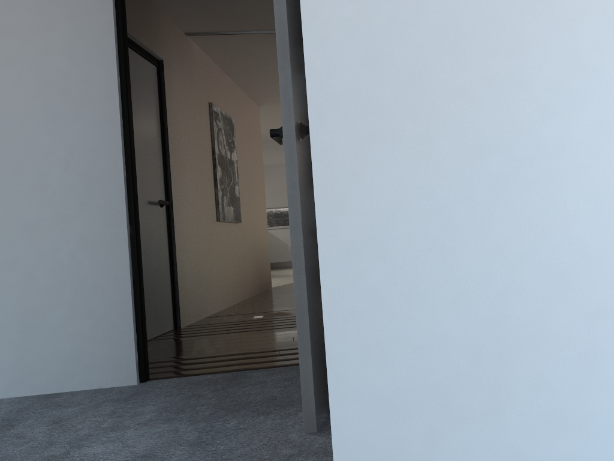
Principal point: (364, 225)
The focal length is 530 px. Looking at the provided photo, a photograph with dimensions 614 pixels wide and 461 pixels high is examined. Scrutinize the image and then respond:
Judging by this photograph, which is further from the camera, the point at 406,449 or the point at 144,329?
the point at 144,329

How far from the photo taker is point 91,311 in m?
2.41

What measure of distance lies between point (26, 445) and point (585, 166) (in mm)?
1883

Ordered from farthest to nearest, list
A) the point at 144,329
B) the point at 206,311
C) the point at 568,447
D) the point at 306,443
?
the point at 206,311 → the point at 144,329 → the point at 306,443 → the point at 568,447

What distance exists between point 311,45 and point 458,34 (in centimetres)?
30

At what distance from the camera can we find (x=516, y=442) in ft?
3.40

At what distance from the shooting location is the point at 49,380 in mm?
2377

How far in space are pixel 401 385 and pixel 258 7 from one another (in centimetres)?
391

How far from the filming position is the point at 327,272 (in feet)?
3.47

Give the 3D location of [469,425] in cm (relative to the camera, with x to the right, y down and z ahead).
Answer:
(20, 39, 104)

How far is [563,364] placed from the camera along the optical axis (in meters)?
1.03

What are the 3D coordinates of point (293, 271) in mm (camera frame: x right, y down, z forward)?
(-225, 144, 1656)

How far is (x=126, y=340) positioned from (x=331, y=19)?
6.39ft

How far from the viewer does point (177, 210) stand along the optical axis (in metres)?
4.18

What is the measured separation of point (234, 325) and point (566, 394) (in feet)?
11.0

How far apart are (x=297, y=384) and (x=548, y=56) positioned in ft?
5.51

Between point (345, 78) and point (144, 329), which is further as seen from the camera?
point (144, 329)

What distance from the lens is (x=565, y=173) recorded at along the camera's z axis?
1.04 metres

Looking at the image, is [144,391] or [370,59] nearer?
[370,59]

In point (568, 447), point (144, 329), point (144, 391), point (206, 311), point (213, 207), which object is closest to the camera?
point (568, 447)

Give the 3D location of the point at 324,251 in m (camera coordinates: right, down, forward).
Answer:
(-0.08, 0.05, 1.06)

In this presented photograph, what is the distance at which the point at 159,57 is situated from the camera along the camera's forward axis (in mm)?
4060

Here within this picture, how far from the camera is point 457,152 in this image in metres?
1.05
